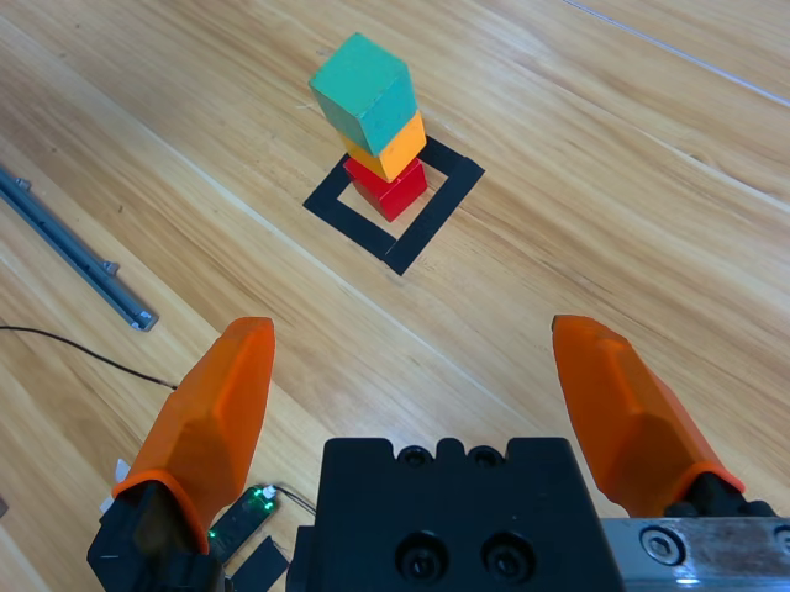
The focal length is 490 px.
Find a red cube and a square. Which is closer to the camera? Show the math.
Red cube: pixel (390, 197), depth ≈ 34.0 cm
Square: pixel (363, 91), depth ≈ 25.8 cm
Comparison: 25.8 < 34.0
Closer: square
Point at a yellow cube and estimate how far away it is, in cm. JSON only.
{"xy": [401, 151], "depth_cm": 30.8}
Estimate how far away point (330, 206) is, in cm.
38.0
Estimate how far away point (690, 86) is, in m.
0.35
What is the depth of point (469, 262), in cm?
35.0
